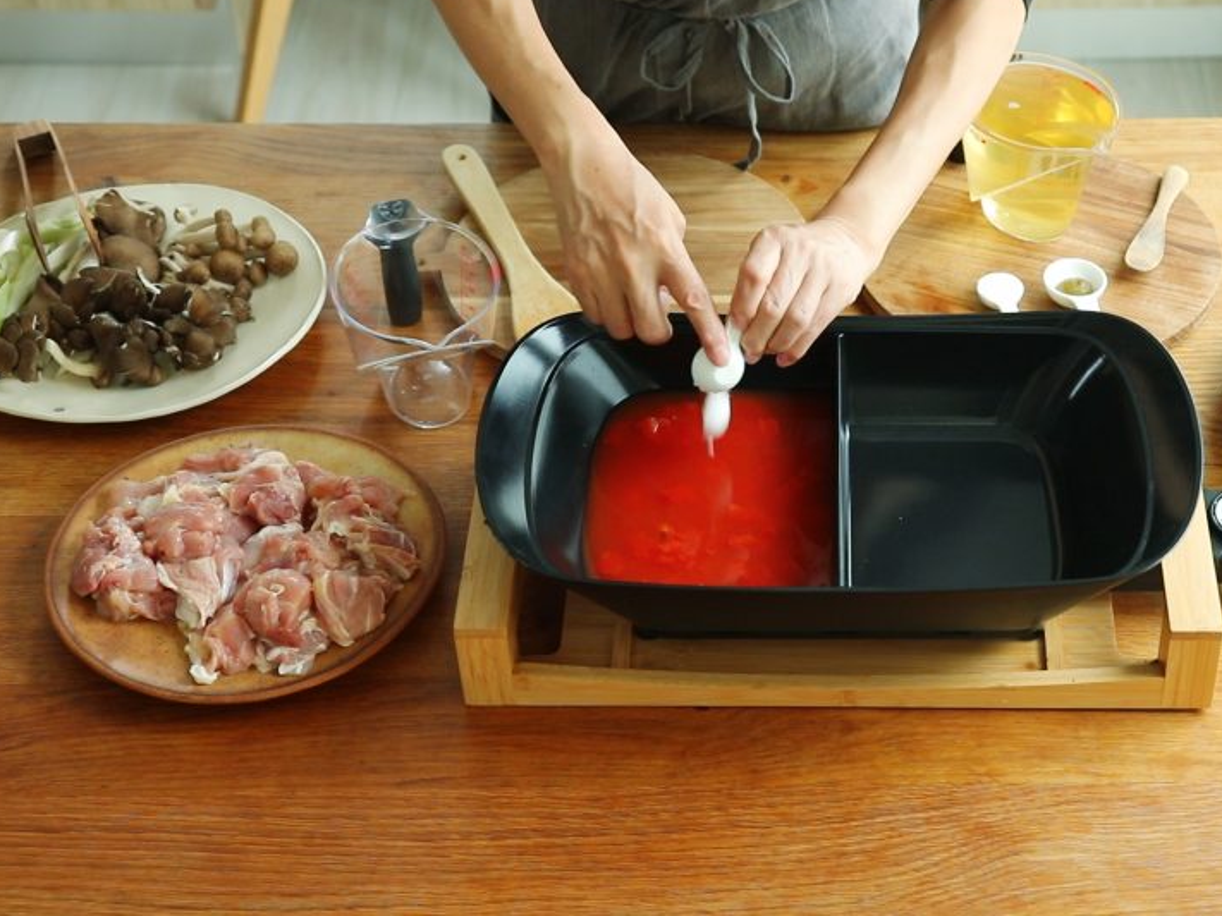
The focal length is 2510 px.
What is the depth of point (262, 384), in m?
1.544
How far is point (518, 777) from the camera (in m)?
1.335
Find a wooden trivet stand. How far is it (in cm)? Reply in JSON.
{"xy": [824, 674], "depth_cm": 136.9}
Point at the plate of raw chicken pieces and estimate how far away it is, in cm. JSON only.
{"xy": [243, 564], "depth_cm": 138.8}
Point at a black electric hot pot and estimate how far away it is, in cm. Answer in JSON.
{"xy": [915, 461], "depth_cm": 144.7}
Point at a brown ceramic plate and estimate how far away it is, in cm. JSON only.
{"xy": [164, 641], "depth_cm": 136.5}
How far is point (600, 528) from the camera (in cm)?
139.4
